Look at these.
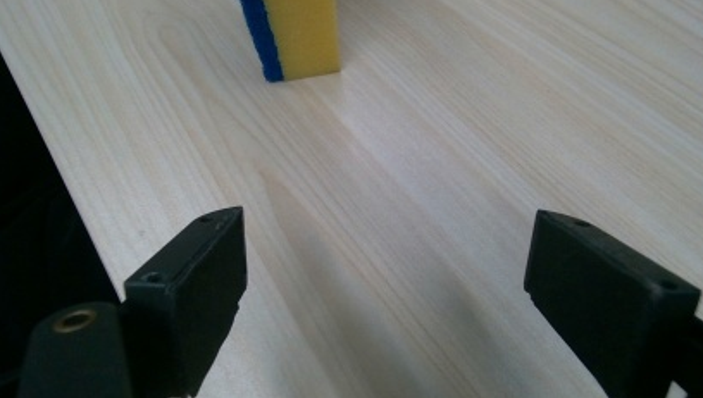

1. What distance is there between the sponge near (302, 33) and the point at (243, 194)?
0.067 metres
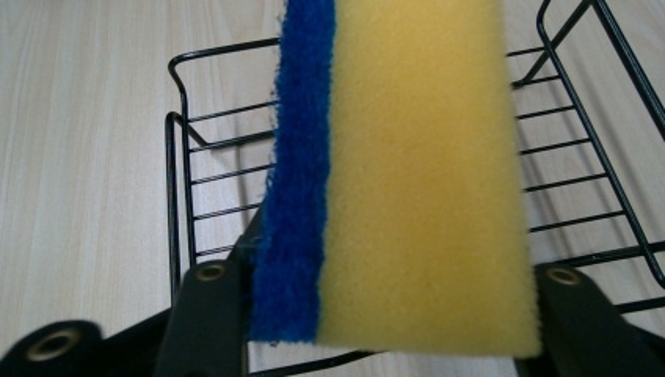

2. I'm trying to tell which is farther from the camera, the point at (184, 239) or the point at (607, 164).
the point at (184, 239)
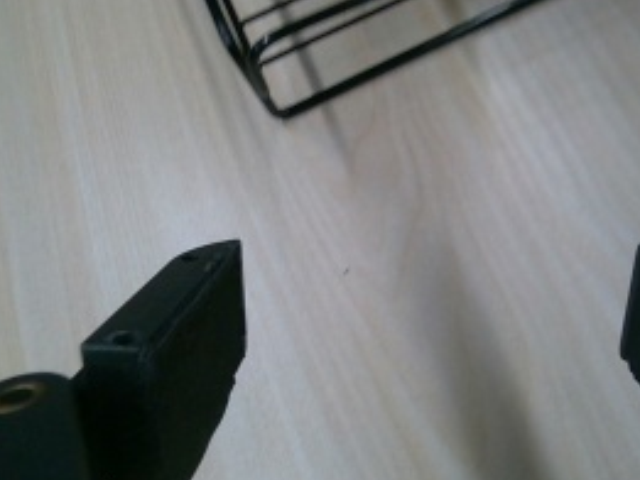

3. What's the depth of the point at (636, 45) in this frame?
0.175 metres
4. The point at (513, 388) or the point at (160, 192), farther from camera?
the point at (160, 192)
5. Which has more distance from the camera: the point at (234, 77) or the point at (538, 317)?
the point at (234, 77)
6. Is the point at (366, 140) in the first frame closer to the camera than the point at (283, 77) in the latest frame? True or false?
true
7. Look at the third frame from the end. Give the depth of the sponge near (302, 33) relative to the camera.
0.147 metres
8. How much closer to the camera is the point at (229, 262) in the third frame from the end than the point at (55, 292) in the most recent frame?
0.124 metres
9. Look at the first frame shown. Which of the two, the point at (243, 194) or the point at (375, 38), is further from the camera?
the point at (375, 38)
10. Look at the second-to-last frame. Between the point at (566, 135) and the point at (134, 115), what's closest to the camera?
the point at (566, 135)
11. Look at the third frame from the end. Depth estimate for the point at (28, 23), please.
0.194 metres
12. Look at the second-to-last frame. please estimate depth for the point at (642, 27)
0.210 metres
